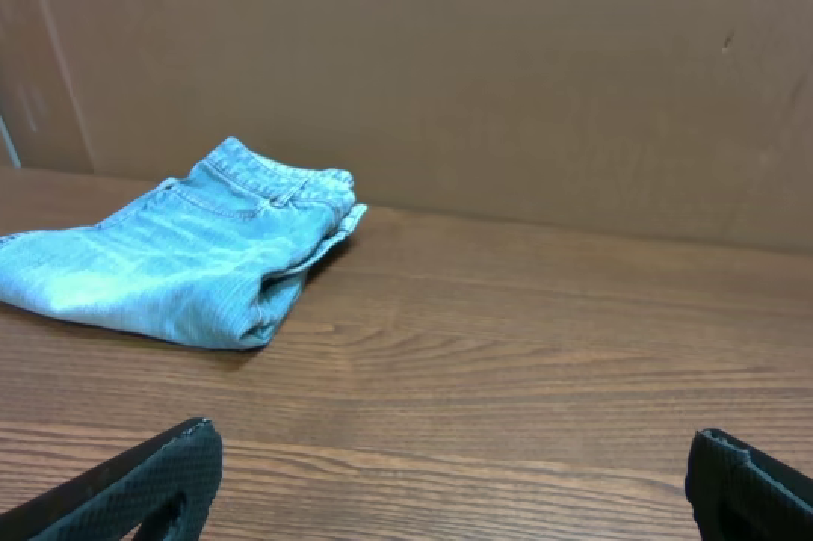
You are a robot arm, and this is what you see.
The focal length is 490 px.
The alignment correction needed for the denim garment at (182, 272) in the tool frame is 8.4 inches left and 3.7 inches down.
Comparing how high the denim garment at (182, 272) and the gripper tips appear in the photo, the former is higher.
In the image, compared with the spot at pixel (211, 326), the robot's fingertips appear lower.
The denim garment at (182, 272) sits 13.9 inches from the gripper's fingertips.
